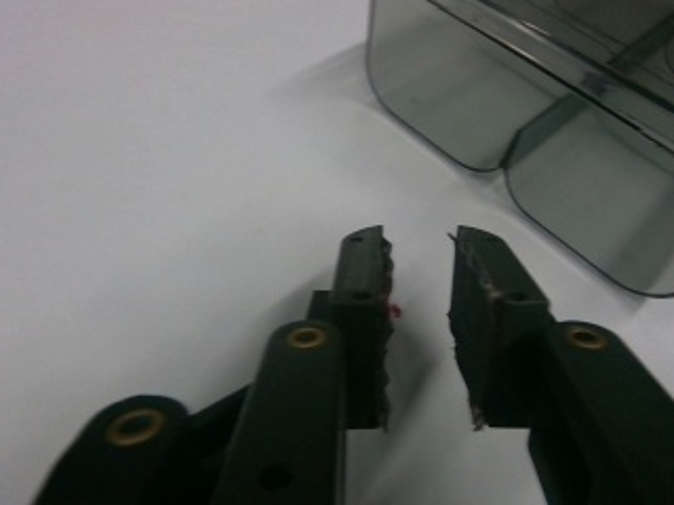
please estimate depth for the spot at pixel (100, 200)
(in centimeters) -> Somewhere near 13.7 cm.
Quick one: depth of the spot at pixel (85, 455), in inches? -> 2.1 in, roughly.
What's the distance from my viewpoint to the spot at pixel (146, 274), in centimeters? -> 12.5 cm.
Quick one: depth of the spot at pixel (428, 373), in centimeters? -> Somewhere near 11.3 cm.
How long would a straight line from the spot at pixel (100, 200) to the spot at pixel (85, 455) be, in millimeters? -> The distance is about 99 mm.
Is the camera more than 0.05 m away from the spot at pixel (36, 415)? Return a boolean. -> True
